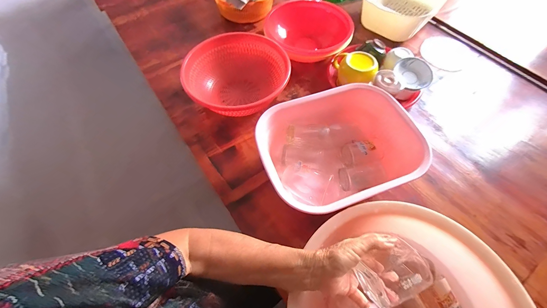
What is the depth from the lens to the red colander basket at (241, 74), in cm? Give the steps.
Opposite edges: (179, 73), (290, 73)
Actual span parallel to the image plane ≈ 29.1 cm
Apparent span = 290 − 179 = 111 px
Focal length ≈ 230 px
Depth = focal length × actual span / apparent span = 230 × 29.1 / 111 = 60.3 cm
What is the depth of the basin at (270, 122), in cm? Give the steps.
Opposite edges: (267, 175), (411, 117)
Actual span parallel to the image plane ≈ 32.8 cm
Apparent span = √((411 − 267)² + (175 − 117)²) = 155 px
Depth = focal length × actual span / apparent span = 230 × 32.8 / 155 = 48.7 cm
